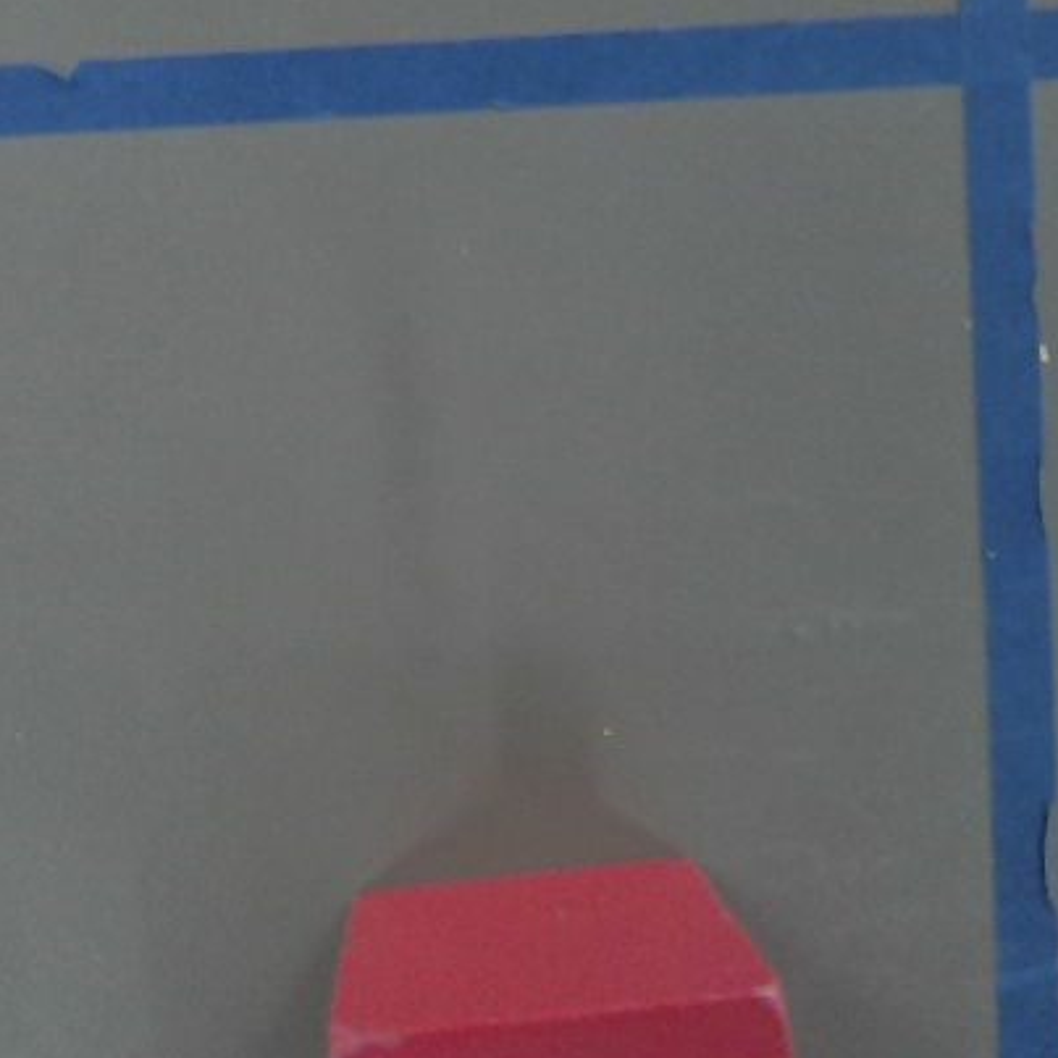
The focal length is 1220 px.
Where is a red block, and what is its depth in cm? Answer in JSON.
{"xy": [552, 1030], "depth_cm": 13.2}
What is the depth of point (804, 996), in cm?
18.6
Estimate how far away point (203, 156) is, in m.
0.175
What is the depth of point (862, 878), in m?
0.185
